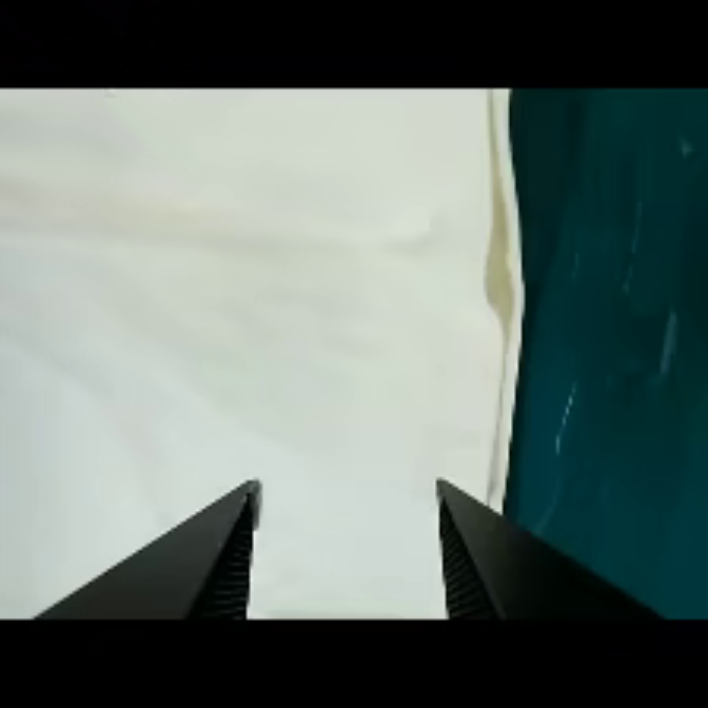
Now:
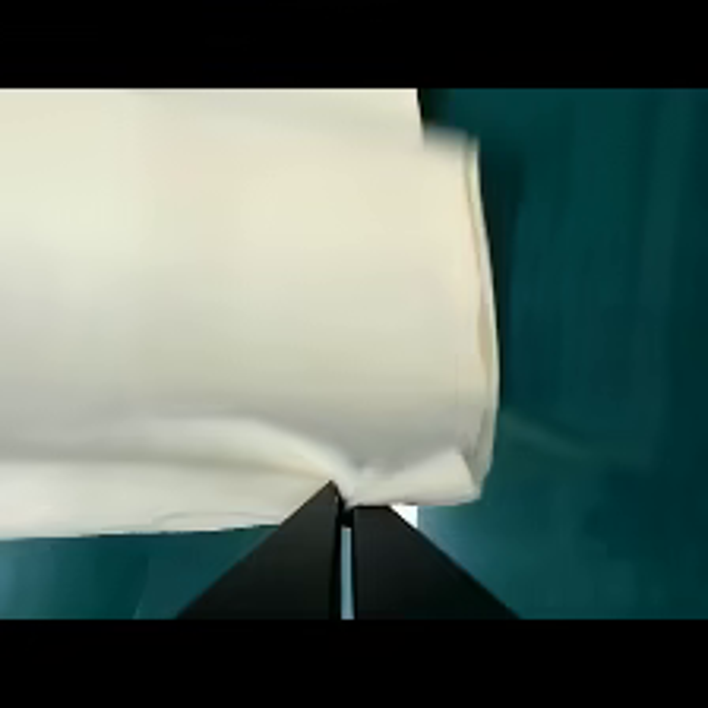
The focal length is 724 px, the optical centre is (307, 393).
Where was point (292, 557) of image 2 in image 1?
on the gripper
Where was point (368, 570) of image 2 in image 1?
on the gripper
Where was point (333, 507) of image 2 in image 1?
on the gripper
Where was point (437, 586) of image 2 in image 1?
on the gripper
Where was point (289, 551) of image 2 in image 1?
on the gripper
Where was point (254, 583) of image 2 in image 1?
on the gripper
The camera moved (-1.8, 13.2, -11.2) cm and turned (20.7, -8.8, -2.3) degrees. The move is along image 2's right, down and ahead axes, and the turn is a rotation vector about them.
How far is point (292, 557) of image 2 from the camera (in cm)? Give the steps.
In image 1: it moves with the camera, so can't triangulate
Depth ≈ 12.4 cm
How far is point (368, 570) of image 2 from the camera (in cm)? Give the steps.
In image 1: it moves with the camera, so can't triangulate
Depth ≈ 12.3 cm
